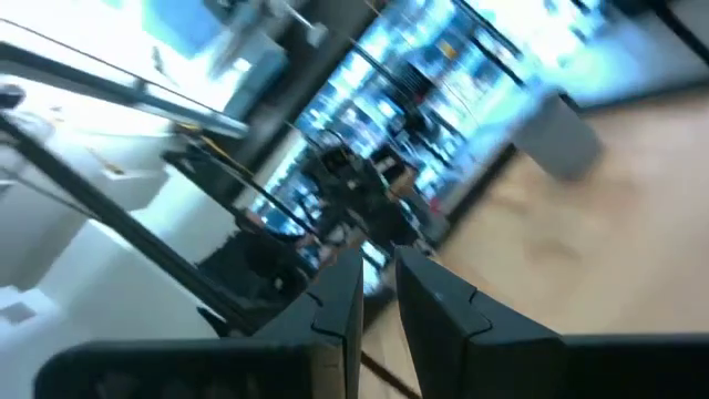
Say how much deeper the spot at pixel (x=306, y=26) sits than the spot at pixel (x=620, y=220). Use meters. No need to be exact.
Around 4.0 metres.
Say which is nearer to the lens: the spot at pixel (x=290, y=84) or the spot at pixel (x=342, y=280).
The spot at pixel (x=342, y=280).
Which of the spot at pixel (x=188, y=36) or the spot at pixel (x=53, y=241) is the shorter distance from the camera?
The spot at pixel (x=188, y=36).
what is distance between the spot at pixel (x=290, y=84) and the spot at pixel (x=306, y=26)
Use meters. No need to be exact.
Around 0.7 metres.
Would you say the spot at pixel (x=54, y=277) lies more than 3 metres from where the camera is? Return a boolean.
True
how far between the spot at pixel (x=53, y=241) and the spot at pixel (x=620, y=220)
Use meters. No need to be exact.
Around 4.4 metres.
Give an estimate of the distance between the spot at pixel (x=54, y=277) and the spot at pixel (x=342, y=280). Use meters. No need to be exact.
Around 4.7 metres.
